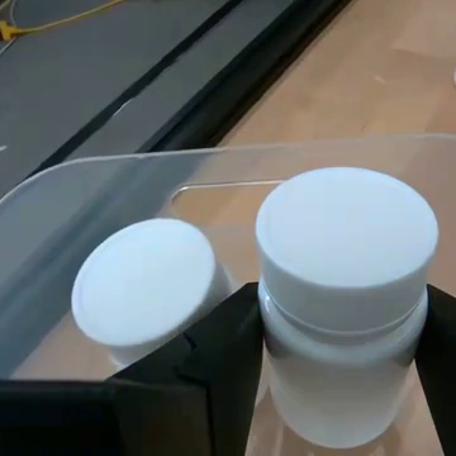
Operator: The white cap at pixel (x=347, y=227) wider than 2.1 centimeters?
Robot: yes
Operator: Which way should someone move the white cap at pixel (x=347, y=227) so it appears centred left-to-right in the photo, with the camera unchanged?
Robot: left
